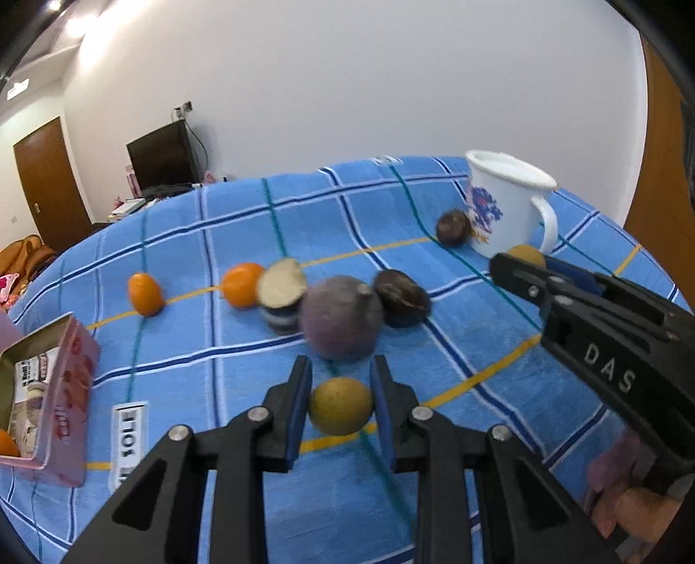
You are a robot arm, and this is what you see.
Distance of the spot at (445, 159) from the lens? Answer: 32.3 centimetres.
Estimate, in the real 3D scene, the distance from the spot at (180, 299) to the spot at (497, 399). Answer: 27.4 centimetres.
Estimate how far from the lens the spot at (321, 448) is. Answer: 12.6 centimetres.
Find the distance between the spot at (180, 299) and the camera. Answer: 22.5 centimetres.
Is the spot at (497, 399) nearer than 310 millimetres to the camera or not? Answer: Yep.
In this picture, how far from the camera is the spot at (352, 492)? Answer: 10.6 centimetres.
